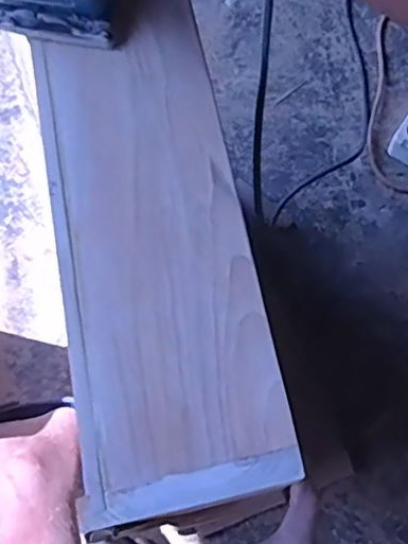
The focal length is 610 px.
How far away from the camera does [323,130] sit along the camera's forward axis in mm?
872

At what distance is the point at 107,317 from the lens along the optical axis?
0.402m

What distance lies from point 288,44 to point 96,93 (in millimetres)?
545

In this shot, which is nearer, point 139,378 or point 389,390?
point 139,378

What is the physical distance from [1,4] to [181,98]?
0.148 metres

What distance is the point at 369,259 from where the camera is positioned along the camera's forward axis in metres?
0.799

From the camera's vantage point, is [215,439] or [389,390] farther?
[389,390]

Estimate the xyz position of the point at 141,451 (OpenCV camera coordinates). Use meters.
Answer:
(-0.037, 0.108, 0.372)

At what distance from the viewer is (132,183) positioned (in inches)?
16.96

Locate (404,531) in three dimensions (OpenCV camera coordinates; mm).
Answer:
(230, 299, 676)

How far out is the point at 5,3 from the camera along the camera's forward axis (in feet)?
1.517

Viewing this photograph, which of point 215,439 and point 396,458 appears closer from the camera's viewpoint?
point 215,439

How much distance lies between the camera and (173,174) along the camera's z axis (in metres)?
0.432

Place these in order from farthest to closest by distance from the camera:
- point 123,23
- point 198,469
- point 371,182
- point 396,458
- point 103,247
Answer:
point 371,182 > point 396,458 > point 123,23 > point 103,247 > point 198,469

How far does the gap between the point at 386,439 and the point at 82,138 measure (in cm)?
49.8

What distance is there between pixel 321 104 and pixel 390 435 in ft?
1.572

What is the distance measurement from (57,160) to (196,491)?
24.5 cm

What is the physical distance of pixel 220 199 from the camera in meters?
0.424

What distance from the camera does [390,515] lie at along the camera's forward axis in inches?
26.89

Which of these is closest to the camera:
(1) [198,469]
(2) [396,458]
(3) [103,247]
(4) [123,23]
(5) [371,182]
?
(1) [198,469]

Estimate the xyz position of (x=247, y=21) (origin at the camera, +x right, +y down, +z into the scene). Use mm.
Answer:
(69, -387, 951)

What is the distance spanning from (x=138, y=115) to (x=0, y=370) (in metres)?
0.455

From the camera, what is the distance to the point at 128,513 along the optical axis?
1.177 feet
